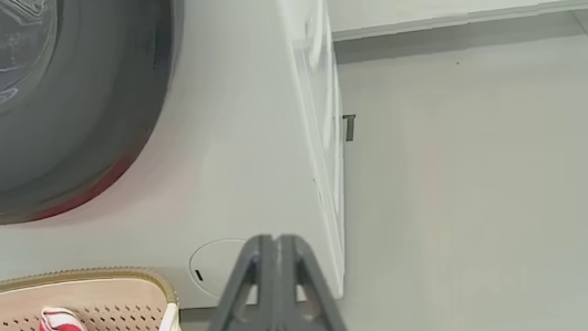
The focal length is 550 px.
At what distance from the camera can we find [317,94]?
0.573 meters

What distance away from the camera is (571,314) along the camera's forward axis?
561mm

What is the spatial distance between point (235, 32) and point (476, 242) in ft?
1.327

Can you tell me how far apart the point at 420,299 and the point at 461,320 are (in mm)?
51

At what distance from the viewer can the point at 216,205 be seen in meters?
0.525

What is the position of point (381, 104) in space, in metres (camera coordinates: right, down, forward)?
(0.148, -0.102, 0.976)

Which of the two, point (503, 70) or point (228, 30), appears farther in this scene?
point (503, 70)

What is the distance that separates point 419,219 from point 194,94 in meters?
0.380

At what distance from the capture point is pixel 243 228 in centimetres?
53.9

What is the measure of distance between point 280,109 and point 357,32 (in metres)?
0.625

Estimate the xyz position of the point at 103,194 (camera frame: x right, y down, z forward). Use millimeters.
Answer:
(-182, 27, 518)

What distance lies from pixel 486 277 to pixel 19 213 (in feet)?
1.625

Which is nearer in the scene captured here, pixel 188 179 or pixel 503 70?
pixel 188 179

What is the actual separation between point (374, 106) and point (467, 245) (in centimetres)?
36.7

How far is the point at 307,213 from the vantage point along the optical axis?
530mm

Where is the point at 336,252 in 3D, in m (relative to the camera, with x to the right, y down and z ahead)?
(0.045, 0.093, 0.583)

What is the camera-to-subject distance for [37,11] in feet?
1.482

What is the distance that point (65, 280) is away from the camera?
1.780 feet

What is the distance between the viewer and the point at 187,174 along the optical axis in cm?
50.5

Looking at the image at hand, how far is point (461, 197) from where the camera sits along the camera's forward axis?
29.33 inches
